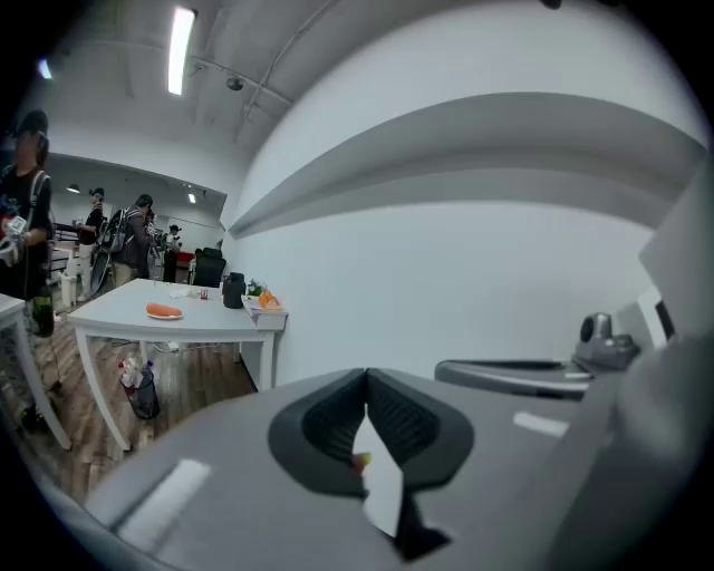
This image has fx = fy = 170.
**Question:** the depth at the point at [397, 161]? (Unit: centimetres) A rough figure will do. Write numbers in words.
**Answer:** Forty-six centimetres

**Question:** Which is farther away in this picture, the point at [241, 286] or the point at [486, 154]?
**Answer:** The point at [241, 286]

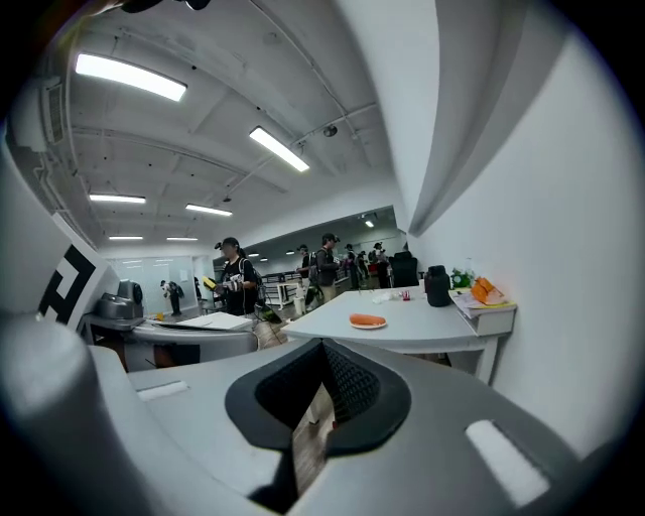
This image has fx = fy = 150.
**Question:** the depth at the point at [333, 149]? (Unit: centimetres) A rough figure will do. Write numbers in words.
**Answer:** Two hundred forty-nine centimetres

**Question:** Which is farther away in this picture, the point at [423, 223] or the point at [378, 207]?
**Answer:** The point at [378, 207]

